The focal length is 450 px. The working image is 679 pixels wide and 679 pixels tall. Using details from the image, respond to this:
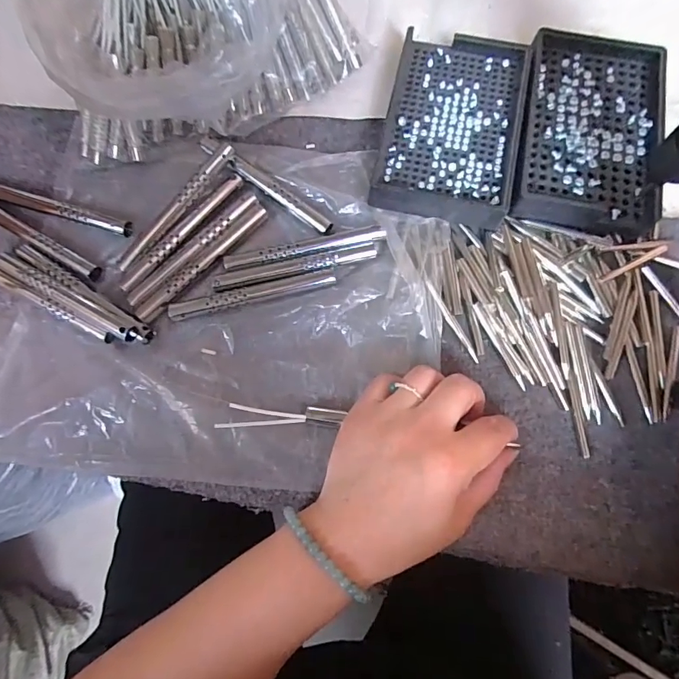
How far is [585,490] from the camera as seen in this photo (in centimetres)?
27.4

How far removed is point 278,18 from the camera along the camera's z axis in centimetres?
30.1

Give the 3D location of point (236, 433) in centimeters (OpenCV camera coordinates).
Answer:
(-6.4, 5.8, 28.1)

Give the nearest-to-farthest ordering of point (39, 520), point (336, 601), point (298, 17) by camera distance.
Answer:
point (336, 601) → point (298, 17) → point (39, 520)

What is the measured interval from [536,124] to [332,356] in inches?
8.27

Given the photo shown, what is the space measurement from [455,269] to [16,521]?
0.82 meters

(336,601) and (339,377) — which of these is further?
(339,377)

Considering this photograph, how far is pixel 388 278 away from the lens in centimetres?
29.6

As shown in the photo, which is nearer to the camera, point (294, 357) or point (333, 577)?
point (333, 577)

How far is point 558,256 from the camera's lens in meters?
0.29

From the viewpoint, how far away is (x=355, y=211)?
311mm

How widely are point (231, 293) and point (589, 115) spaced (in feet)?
0.90

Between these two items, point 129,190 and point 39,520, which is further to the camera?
point 39,520

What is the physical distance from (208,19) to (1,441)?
0.958 ft

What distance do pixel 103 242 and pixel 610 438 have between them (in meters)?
0.35

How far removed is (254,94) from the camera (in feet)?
1.06

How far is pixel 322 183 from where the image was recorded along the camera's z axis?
1.032 feet

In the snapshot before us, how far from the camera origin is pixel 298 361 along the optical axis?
293mm

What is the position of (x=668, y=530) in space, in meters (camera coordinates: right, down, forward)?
(0.193, 0.112, 0.266)

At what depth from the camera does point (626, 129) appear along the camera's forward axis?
1.013ft

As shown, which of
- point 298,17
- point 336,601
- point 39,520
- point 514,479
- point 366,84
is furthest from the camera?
point 39,520

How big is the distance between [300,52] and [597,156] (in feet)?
0.70

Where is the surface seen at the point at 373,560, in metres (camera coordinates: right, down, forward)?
(0.017, 0.111, 0.226)
